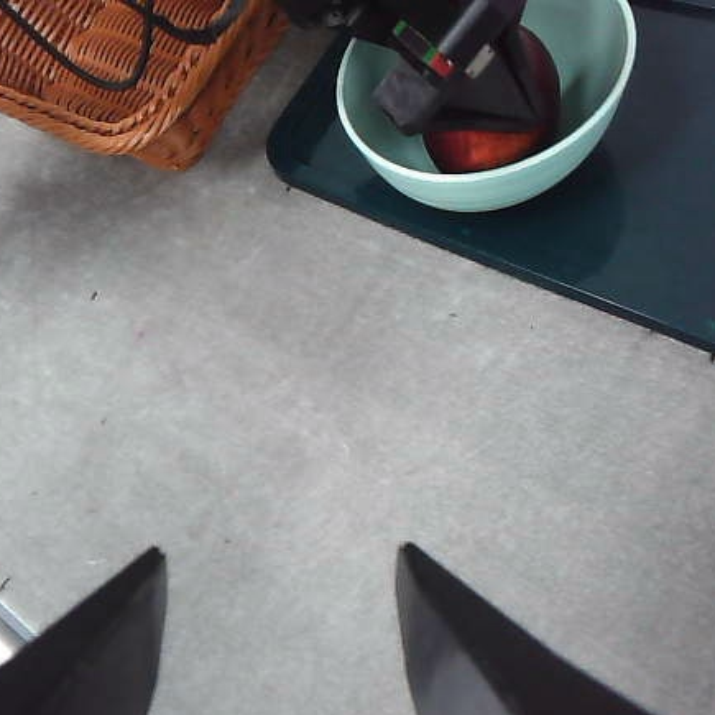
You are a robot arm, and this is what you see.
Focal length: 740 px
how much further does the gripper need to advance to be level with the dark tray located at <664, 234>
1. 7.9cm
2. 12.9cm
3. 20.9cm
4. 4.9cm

3

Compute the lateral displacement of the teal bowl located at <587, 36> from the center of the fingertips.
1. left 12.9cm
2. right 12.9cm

2

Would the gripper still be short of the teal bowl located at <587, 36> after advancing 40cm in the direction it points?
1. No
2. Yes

1

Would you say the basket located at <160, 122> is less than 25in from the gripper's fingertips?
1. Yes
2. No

1

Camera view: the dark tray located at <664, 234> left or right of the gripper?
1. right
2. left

1

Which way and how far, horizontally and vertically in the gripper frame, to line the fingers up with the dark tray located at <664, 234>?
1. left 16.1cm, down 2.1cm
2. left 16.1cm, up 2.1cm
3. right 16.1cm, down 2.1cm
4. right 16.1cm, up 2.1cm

4

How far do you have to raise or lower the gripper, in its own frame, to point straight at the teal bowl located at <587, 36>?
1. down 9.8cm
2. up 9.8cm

2

